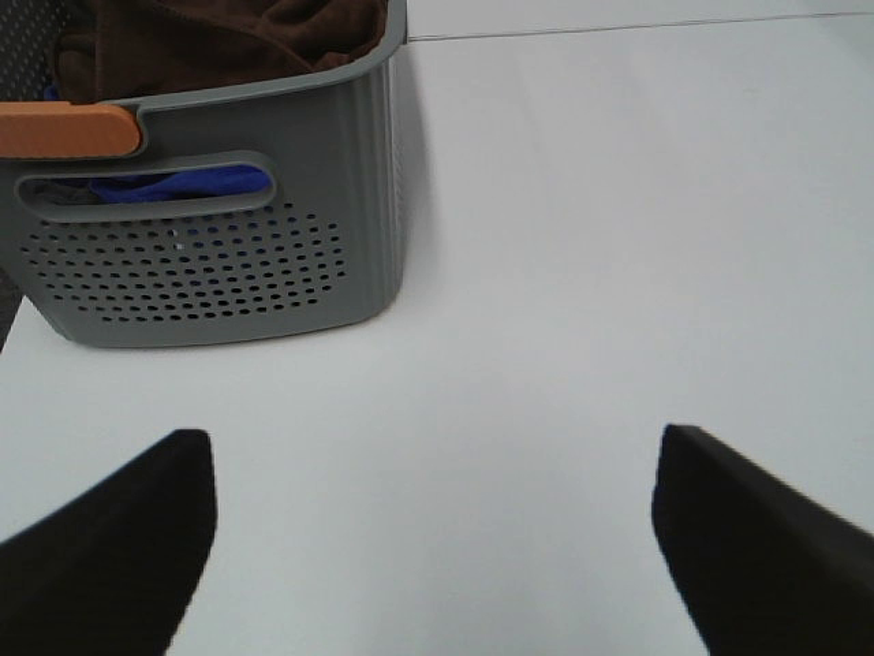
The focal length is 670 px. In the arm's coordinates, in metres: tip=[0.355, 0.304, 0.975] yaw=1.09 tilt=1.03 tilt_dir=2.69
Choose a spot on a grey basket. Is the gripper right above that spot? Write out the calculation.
Grey basket: at (219, 260)
Where the gripper would land: below the image
Offset right in the image ≈ -0.124 m
Offset up in the image ≈ 0.199 m
Image right, in the arm's axes = (cos(yaw), sin(yaw)) = (cos(1.09), sin(1.09)) = (0.462, 0.887)
Image up, in the arm's axes = (-sin(yaw), cos(yaw)) = (-0.887, 0.462)
Move = offset right × image right + offset up × image up = -0.124 × (0.462, 0.887) + 0.199 × (-0.887, 0.462) = (-0.234, -0.018) m
Target = tip + move = (0.355, 0.304) + (-0.234, -0.018) = (0.121, 0.286) m
Distance to move = √((-0.234)² + (-0.018)²) = 0.235 m
Lined up (within 0.02 m)? 0.235 ≥ 0.02, so no
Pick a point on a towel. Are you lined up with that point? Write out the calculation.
Towel: at (234, 36)
Where the gripper would land: below the image
Offset right in the image ≈ -0.143 m
Offset up in the image ≈ 0.380 m
Image right, in the arm's axes = (cos(yaw), sin(yaw)) = (cos(1.09), sin(1.09)) = (0.462, 0.887)
Image up, in the arm's axes = (-sin(yaw), cos(yaw)) = (-0.887, 0.462)
Move = offset right × image right + offset up × image up = -0.143 × (0.462, 0.887) + 0.380 × (-0.887, 0.462) = (-0.403, 0.049) m
Target = tip + move = (0.355, 0.304) + (-0.403, 0.049) = (-0.048, 0.353) m
Distance to move = √((-0.403)² + 0.049²) = 0.406 m
Lined up (within 0.02 m)? 0.406 ≥ 0.02, so no
